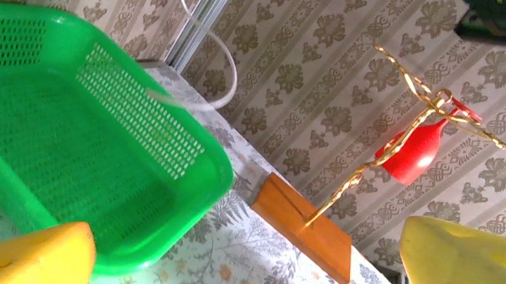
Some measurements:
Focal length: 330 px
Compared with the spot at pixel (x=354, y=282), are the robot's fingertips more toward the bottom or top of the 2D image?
Top
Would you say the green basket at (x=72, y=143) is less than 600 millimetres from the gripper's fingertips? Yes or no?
Yes
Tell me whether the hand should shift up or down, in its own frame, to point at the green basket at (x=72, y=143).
Down
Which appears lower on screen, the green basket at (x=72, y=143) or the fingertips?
The fingertips
